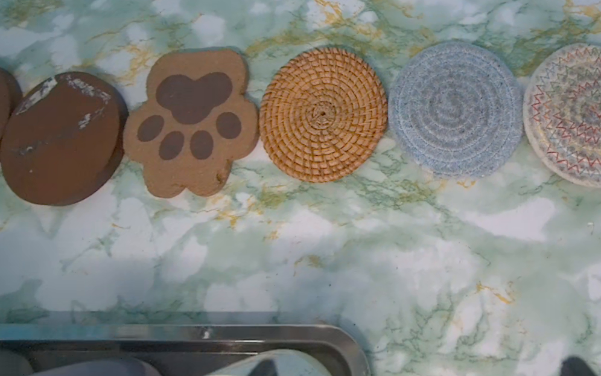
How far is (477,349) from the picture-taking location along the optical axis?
0.879 ft

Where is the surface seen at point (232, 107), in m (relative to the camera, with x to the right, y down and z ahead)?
(-0.051, -0.065, 0.362)

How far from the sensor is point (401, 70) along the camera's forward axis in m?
0.311

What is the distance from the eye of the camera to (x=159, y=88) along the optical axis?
1.288 feet

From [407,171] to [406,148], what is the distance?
0.057 ft

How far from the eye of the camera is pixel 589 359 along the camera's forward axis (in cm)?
23.9

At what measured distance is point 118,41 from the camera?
42.7cm

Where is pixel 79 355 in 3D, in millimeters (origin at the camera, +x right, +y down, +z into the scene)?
(-156, 116, 379)

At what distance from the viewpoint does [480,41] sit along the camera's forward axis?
297mm

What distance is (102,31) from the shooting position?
43.6 cm

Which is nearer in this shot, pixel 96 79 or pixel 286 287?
pixel 286 287

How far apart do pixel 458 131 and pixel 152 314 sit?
0.889 ft

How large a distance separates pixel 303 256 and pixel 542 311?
0.178 meters

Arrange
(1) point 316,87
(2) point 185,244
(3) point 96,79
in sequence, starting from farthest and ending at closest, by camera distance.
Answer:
(3) point 96,79 → (2) point 185,244 → (1) point 316,87

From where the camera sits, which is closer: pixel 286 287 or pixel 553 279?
pixel 553 279

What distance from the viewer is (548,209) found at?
0.855ft

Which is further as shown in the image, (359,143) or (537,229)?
(359,143)

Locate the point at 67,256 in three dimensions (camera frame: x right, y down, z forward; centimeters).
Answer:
(-17.8, 4.9, 40.3)

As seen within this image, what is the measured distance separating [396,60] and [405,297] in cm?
17.7

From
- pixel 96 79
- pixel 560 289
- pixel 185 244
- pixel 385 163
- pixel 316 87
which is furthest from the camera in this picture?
pixel 96 79

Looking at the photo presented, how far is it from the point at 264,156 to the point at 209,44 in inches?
4.57

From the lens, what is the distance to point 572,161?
0.252m
